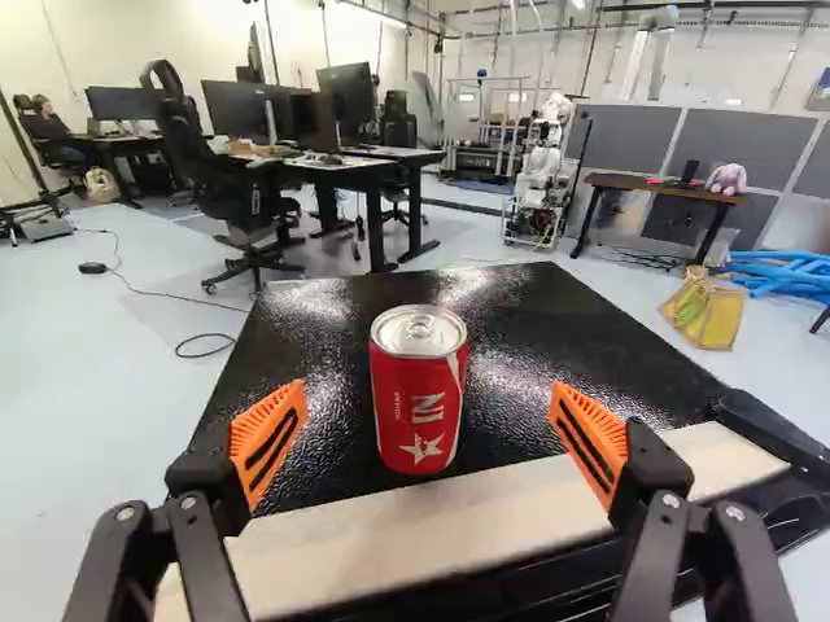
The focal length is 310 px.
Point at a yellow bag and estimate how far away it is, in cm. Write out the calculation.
Location: (707, 312)
Edges: (687, 340), (720, 285)
Apparent size = sqrt((720 - 687)**2 + (340 - 285)**2) = 64 px
True size ~ 33.5 cm
Distance from the camera = focal length * true size / apparent size = 310 * 33.5 / 64 = 162.3 cm
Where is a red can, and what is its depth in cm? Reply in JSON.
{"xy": [418, 395], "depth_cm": 17.2}
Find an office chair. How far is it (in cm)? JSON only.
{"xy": [214, 175], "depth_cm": 156.8}
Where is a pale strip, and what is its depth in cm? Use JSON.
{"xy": [428, 529], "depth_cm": 18.2}
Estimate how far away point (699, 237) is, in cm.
261.1
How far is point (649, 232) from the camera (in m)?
2.822
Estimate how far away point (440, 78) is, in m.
6.262
